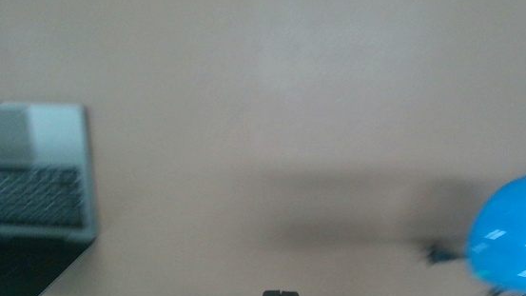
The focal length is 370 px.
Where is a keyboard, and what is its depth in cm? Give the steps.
Position in the image: (39, 197)
Edges: (41, 167), (41, 226)
Size in the image = 226 − 167 = 59 px
True size ≈ 9.7 cm
Distance from the camera = focal length × true size / size in the image = 370 × 9.7 / 59 = 60.8 cm
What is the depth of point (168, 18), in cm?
51.3
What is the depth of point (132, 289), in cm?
61.3
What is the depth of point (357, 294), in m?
0.589
